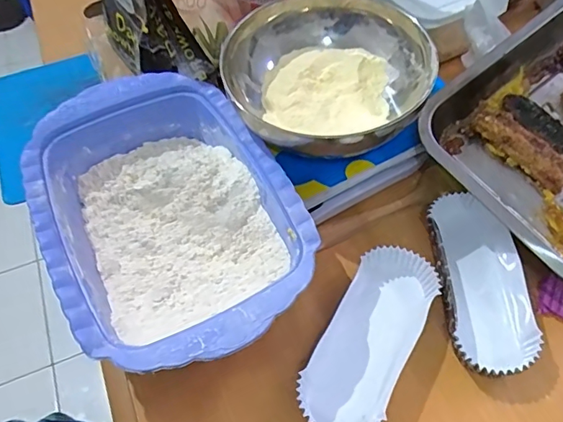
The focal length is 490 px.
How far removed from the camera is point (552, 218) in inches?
15.27

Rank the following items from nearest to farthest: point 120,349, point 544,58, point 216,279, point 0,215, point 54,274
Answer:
1. point 120,349
2. point 54,274
3. point 216,279
4. point 544,58
5. point 0,215

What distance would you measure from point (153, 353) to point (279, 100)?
0.775 feet

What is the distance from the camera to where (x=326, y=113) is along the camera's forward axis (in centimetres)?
41.9

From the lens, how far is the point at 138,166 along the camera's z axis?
0.451 metres

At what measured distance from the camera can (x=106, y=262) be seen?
39.1 cm

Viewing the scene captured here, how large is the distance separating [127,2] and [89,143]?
0.141 metres

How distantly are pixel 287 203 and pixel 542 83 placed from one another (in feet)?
0.894

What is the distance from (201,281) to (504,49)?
326mm

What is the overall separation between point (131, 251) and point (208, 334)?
13.0cm

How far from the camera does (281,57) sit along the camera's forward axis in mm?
445

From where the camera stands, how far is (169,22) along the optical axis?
0.453 metres

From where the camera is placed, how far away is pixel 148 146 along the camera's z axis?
464 mm

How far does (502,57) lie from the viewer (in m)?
0.415

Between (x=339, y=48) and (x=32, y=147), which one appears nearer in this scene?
(x=32, y=147)

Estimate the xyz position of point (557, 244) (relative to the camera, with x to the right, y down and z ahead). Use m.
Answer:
(0.220, 0.026, 0.379)

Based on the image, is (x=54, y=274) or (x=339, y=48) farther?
(x=339, y=48)

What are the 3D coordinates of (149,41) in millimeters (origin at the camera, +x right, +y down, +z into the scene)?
(-118, -152, 440)

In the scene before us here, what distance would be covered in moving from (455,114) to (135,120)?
28.7 cm

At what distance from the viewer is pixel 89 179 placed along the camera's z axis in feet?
1.462

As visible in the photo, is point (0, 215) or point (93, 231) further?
point (0, 215)

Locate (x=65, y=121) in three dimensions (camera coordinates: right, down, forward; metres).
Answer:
(-0.183, -0.076, 0.419)

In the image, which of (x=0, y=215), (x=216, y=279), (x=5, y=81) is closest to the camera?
(x=216, y=279)
